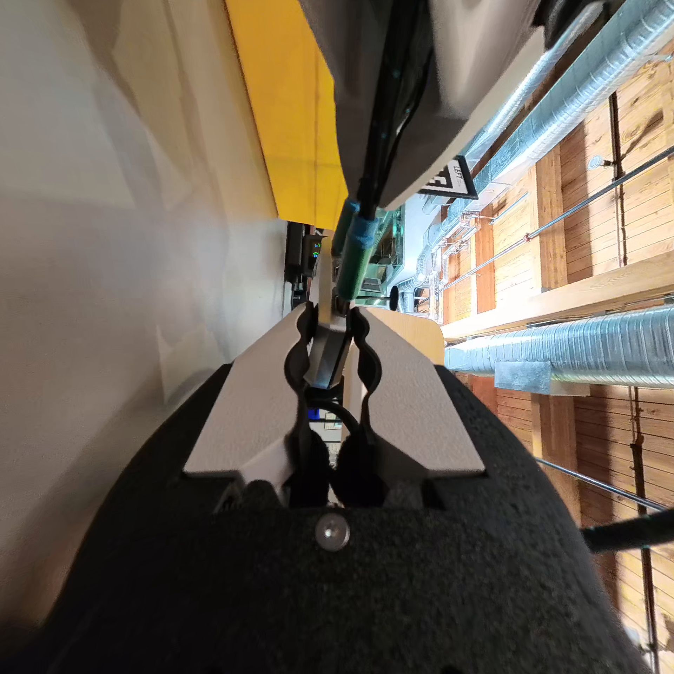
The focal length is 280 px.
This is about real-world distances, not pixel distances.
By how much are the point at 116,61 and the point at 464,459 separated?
0.141 m

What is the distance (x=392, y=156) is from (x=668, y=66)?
3.635 m

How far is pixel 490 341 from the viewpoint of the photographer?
3.067 meters

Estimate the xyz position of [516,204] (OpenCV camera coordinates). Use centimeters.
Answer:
(252.6, -186.9, 397.8)

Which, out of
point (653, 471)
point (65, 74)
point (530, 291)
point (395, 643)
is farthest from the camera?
point (530, 291)

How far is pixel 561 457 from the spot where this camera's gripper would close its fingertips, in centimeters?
379.6

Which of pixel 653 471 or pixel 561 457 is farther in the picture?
pixel 561 457

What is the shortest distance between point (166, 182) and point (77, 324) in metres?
0.068

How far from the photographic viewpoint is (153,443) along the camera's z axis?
0.227ft

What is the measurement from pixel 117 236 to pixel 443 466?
0.109 m

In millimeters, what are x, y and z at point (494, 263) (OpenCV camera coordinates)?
(2486, -1161, 4464)

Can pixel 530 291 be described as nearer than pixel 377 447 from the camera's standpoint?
No

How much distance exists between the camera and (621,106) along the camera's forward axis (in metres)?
2.647

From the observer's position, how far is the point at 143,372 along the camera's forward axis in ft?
0.329

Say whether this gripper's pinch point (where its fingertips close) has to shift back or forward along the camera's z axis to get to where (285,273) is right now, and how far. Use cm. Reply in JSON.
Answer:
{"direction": "forward", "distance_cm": 35.7}

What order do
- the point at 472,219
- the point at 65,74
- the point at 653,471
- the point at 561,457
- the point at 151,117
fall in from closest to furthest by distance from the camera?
the point at 65,74 → the point at 151,117 → the point at 653,471 → the point at 561,457 → the point at 472,219

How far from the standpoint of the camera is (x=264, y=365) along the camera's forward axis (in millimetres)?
94

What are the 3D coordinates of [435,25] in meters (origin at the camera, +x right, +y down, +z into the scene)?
(0.021, -0.068, 0.062)

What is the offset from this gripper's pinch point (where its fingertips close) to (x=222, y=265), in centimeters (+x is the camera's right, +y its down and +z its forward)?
(-7.1, -3.0, 2.6)

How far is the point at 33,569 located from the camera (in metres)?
0.063

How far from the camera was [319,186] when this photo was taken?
30.4 cm

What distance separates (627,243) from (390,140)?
3642mm

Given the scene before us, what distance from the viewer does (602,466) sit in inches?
104.67

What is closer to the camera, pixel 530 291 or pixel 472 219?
pixel 530 291

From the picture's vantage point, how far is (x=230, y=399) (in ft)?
0.267

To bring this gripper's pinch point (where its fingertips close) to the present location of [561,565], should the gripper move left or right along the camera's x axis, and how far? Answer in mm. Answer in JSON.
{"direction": "right", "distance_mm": 39}

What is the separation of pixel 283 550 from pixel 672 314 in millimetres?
2346
